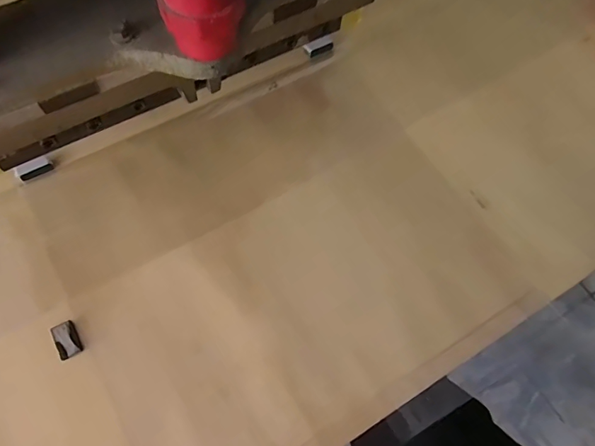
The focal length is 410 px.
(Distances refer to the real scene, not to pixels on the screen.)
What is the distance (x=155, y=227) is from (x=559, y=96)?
360mm

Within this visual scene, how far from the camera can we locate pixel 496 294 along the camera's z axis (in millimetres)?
293

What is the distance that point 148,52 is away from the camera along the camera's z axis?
8.20 inches

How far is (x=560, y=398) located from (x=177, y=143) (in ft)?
4.147

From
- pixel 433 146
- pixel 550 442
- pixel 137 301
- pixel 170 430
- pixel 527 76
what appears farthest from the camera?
pixel 550 442

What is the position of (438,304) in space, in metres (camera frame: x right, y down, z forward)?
(0.094, 0.055, 0.286)

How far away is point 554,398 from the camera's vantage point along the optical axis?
1.140 metres

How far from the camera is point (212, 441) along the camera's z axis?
238 mm

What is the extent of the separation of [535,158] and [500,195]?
5.0 centimetres

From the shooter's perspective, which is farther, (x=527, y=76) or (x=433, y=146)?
(x=527, y=76)

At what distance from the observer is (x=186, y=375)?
0.818ft

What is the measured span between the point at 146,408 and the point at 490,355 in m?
1.105

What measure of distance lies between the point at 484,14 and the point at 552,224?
8.94 inches

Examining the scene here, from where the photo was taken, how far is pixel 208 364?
10.04 inches

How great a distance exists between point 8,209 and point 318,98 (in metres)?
0.257

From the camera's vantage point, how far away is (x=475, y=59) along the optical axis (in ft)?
1.313

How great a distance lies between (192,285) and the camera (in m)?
0.274

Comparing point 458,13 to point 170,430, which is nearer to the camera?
point 170,430

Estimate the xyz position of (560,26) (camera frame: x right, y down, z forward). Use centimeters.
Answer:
(24.1, -18.2, 40.5)

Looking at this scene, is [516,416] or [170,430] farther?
[516,416]

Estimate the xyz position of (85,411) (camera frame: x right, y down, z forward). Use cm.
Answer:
(-13.0, 11.5, 23.5)

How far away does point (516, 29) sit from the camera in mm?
409

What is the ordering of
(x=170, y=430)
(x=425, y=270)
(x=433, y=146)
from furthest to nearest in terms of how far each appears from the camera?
(x=433, y=146)
(x=425, y=270)
(x=170, y=430)
